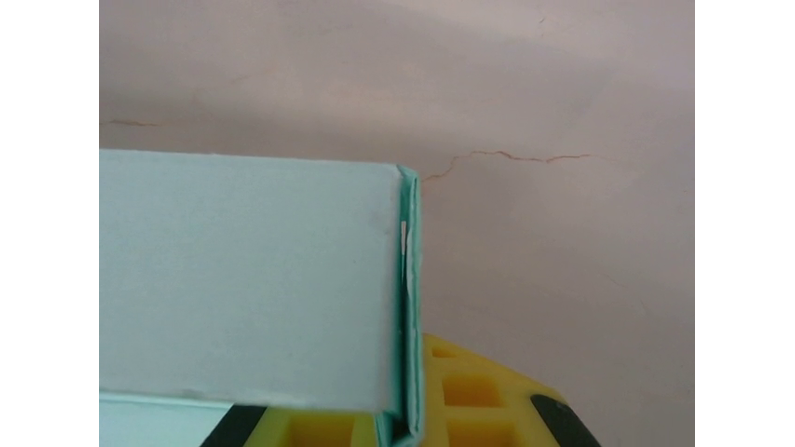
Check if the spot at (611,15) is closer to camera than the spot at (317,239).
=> nope
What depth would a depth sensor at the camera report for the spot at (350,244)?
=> Roughly 6.0 cm from the viewpoint.
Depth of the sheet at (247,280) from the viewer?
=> Somewhere near 5.6 cm.
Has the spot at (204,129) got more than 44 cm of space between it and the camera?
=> nope
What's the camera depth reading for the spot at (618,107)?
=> Depth: 20.7 cm.
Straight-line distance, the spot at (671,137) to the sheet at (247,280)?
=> Straight line: 23.3 cm.
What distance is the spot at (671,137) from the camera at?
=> Roughly 20.0 cm from the viewpoint.
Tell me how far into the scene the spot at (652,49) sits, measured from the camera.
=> 22.3 cm.
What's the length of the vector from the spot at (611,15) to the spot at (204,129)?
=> 26.0 cm
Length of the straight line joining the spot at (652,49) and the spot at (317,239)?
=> I get 26.1 cm.
